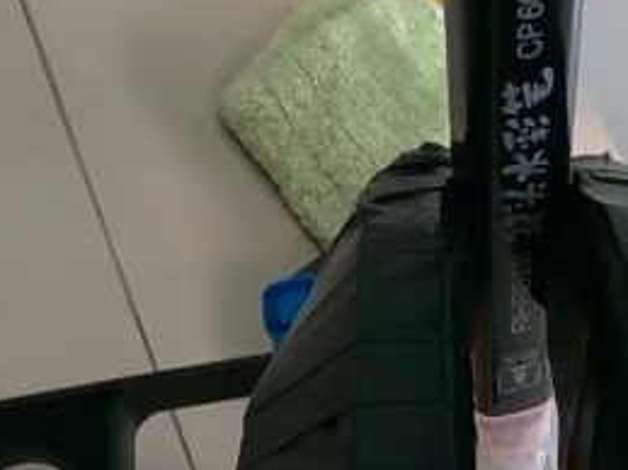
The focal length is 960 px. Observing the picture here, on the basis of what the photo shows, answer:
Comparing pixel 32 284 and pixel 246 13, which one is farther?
pixel 246 13

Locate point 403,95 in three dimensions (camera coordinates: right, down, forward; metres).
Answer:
(0.026, -0.040, 0.268)

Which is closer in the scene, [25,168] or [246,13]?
[25,168]

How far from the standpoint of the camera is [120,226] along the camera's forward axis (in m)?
0.226

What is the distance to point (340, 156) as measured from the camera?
257 mm

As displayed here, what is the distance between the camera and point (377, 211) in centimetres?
8.2

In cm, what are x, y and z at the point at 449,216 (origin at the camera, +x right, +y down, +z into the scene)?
(1.2, -0.2, 8.3)

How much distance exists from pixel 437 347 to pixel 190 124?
20.7 cm

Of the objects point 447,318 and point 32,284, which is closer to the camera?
point 447,318

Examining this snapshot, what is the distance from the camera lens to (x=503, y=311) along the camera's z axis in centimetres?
9.4

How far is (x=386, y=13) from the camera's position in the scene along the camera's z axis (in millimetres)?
277

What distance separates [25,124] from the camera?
0.738ft

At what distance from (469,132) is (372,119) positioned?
183 mm

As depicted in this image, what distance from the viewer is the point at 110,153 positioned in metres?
0.236

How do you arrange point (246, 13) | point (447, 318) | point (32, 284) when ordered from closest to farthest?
point (447, 318), point (32, 284), point (246, 13)

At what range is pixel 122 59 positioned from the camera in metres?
0.257

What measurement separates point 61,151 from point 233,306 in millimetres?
55

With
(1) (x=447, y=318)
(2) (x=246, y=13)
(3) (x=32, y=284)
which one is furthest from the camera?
(2) (x=246, y=13)

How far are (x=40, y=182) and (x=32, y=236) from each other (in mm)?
15

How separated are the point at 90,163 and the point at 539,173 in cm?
16.5

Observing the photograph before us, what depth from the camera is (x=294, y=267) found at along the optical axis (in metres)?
0.259

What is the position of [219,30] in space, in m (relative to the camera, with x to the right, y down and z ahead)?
(-0.029, -0.064, 0.295)
